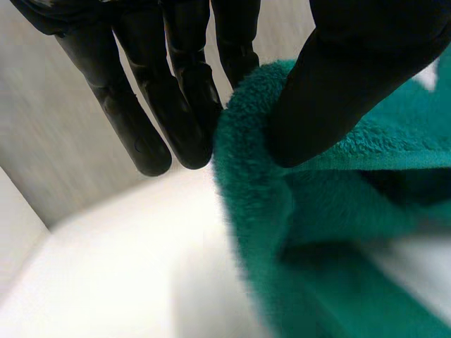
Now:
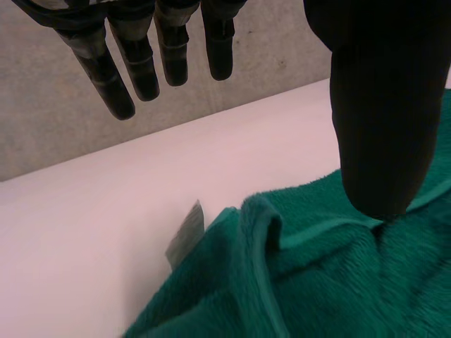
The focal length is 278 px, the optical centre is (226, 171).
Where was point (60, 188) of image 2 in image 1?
[119, 221]
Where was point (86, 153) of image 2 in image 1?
[137, 186]
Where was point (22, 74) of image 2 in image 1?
[81, 122]
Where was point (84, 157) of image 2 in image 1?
[136, 189]
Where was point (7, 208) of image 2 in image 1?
[77, 243]
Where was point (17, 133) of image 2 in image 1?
[79, 174]
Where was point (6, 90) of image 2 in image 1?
[69, 138]
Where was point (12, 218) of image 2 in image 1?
[82, 252]
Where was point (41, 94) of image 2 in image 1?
[96, 138]
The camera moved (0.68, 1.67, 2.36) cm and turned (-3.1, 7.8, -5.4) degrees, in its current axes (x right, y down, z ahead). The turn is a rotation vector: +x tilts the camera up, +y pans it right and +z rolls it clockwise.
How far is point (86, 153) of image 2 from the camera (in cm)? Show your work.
Same point in image 1: (137, 186)
Lens distortion: small
Without the rotation = (137, 186) rotated by (3.1, -7.8, 5.4) degrees = (93, 161)
Parallax in y = 161 - 153 = 8 px, too small to triangulate
Depth by eye ≈ 65.1 cm
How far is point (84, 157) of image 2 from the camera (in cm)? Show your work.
Same point in image 1: (136, 189)
Lens distortion: small
Without the rotation = (136, 189) rotated by (3.1, -7.8, 5.4) degrees = (91, 164)
Parallax in x = 91 - 84 = 7 px, too small to triangulate
Depth by eye ≈ 63.7 cm
